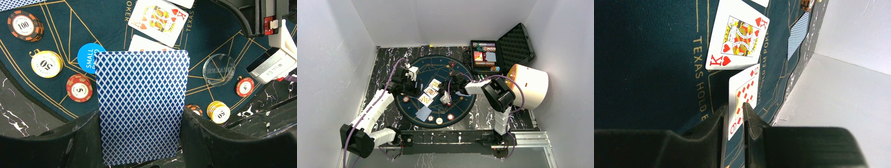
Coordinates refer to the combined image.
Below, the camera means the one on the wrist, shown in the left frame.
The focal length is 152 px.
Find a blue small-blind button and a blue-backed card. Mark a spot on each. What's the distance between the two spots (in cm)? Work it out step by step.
Blue small-blind button: at (89, 56), depth ≈ 24.6 cm
Blue-backed card: at (141, 105), depth ≈ 10.9 cm
Offset in the image plane ≈ 10.8 cm
Depth offset = 24.6 - 10.9 = 13.7 cm
Distance = √(offset in the image plane² + depth offset²) = √(10.8² + 13.7²) = 17.4 cm
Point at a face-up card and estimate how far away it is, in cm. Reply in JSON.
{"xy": [147, 44], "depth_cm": 26.0}
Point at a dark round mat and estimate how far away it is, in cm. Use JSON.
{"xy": [105, 20], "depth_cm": 24.0}
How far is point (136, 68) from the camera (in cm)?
10.0
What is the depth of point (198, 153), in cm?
8.1
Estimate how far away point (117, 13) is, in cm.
23.9
